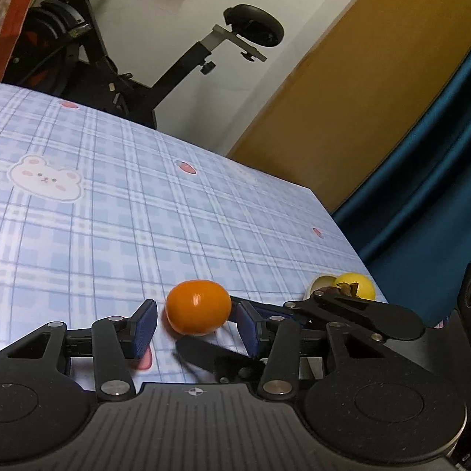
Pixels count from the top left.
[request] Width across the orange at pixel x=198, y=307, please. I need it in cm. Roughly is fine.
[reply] approximately 4 centimetres
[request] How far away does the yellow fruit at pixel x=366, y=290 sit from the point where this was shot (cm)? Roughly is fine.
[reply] approximately 26 centimetres
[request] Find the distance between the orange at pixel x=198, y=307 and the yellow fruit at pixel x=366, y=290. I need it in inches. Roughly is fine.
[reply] approximately 9 inches
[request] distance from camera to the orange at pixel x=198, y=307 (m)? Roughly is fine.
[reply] approximately 0.14 metres
